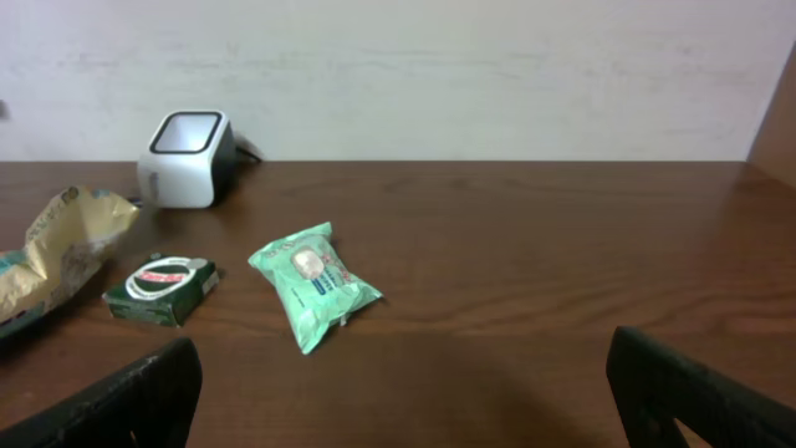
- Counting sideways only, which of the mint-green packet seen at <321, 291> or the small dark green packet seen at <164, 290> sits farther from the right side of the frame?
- The small dark green packet
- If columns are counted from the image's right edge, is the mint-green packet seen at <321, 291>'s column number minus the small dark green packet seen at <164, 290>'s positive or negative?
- Negative
